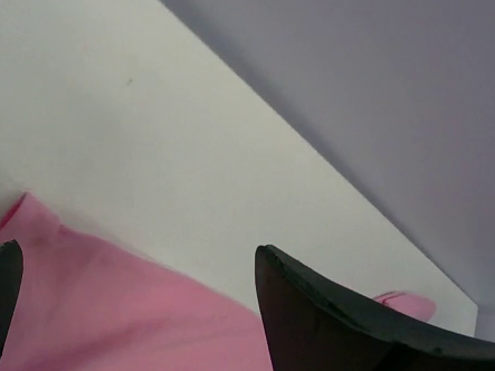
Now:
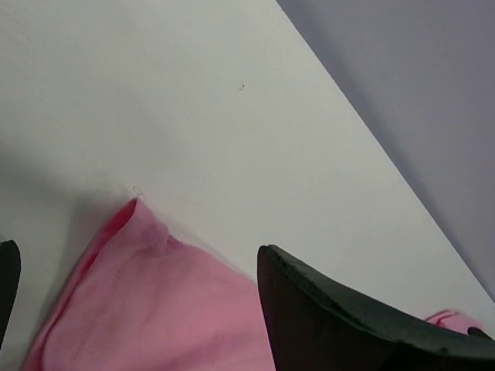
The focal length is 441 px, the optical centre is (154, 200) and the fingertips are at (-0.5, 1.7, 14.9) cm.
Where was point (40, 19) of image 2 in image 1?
out of view
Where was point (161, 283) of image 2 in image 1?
[63, 273]
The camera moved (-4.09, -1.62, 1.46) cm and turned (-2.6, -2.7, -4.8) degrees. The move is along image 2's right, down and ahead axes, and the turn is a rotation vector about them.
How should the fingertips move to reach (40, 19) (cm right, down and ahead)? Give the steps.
Match in image 1: out of view, so can't triangulate
Estimated depth ≈ 15.8 cm
Right of the camera = (x - centre x) · depth / focal length = (40 - 154) · 15.8 / 441 = -4.1 cm
Down from the camera = (y - centre y) · depth / focal length = (19 - 200) · 15.8 / 441 = -6.5 cm
From the fingertips = (right, down, depth) - fingertips = (-4.1, -6.5, 15.8) - (-0.5, 1.7, 14.9) = (-3.6, -8.2, 0.9) cm
Would closing now pinch that exact spot? no
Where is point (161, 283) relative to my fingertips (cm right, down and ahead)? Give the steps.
Match in image 1: (63, 273)
Lens distortion: small
With the camera's turn undone = (63, 273) rotated by (2.6, 2.7, 4.8) degrees = (80, 245)
Disparity in x = 80 - 161 = -81 px
Pixels from centre = 80 - 154 = -74 px
Depth = (focal length · move right - pixels from centre · move ahead) / disparity = (441 · (-4.09) - (-74) · 1.46) / (-81) = (-1803.69 - (-108.04)) / (-81) = -1695.65 / (-81) = 20.9 cm
Right of the camera = (x - centre x) · depth / focal length = (161 - 154) · 20.9 / 441 = 0.3 cm
Down from the camera = (y - centre y) · depth / focal length = (283 - 200) · 20.9 / 441 = 3.9 cm
From the fingertips = (right, down, depth) - fingertips = (0.3, 3.9, 20.9) - (-0.5, 1.7, 14.9) = (0.8, 2.2, 6.0) cm
Would closing now pinch that exact spot? no
